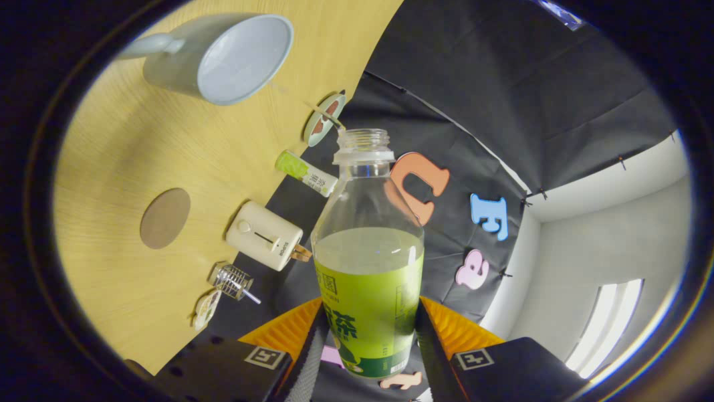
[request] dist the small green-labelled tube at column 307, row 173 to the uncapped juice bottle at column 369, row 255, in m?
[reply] ~0.488m
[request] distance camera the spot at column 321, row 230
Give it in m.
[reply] ~0.103m
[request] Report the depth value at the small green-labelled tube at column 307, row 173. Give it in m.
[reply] ~0.547m
